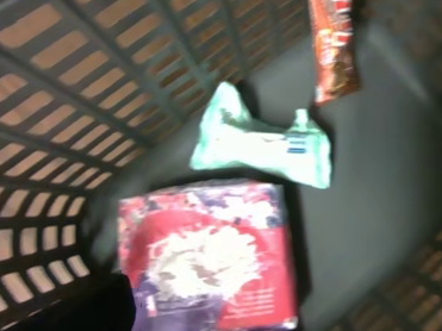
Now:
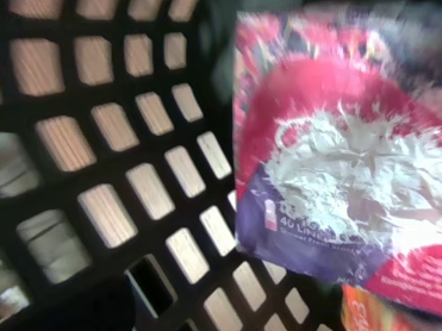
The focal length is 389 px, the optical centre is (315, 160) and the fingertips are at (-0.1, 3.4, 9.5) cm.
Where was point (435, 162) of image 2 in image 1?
[231, 240]
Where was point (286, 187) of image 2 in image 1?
[162, 274]
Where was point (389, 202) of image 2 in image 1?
[216, 266]
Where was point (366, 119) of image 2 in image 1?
[195, 231]
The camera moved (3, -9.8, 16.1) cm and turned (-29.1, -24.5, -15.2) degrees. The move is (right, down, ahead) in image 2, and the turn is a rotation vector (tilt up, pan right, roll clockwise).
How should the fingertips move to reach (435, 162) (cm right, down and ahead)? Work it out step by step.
Match in image 1: (231, 240)
Lens distortion: small
With the camera's turn undone = (231, 240) rotated by (29.1, 24.5, 15.2) degrees = (411, 34)
Shift in y = 34 - 162 = -128 px
Pixels from centre = 34 - 160 = -126 px
Depth = (focal length * move down - pixels from centre * move ahead) / shift = (389 * (-9.8) - (-126) * 16.1) / (-128) = (-3812.2 - (-2028.6)) / (-128) = -1783.6 / (-128) = 13.9 cm
Right of the camera = (x - centre x) * depth / focal length = (435 - 315) * 13.9 / 389 = 4.3 cm
Down from the camera = (y - centre y) * depth / focal length = (162 - 160) * 13.9 / 389 = 0.1 cm
Offset = (right, down, depth) - fingertips = (4.3, 0.1, 13.9) - (-0.1, 3.4, 9.5) = (4.4, -3.3, 4.4) cm
Between the fingers? no
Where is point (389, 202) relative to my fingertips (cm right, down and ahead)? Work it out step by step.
Match in image 1: (216, 266)
Lens distortion: small
With the camera's turn undone = (216, 266) rotated by (29.1, 24.5, 15.2) degrees = (390, 56)
Shift in y = 56 - 202 = -146 px
Pixels from centre = 56 - 160 = -104 px
Depth = (focal length * move down - pixels from centre * move ahead) / shift = (389 * (-9.8) - (-104) * 16.1) / (-146) = (-3812.2 - (-1674.4)) / (-146) = -2137.8 / (-146) = 14.6 cm
Right of the camera = (x - centre x) * depth / focal length = (389 - 315) * 14.6 / 389 = 2.8 cm
Down from the camera = (y - centre y) * depth / focal length = (202 - 160) * 14.6 / 389 = 1.6 cm
Offset = (right, down, depth) - fingertips = (2.8, 1.6, 14.6) - (-0.1, 3.4, 9.5) = (2.9, -1.8, 5.1) cm
Between the fingers? no
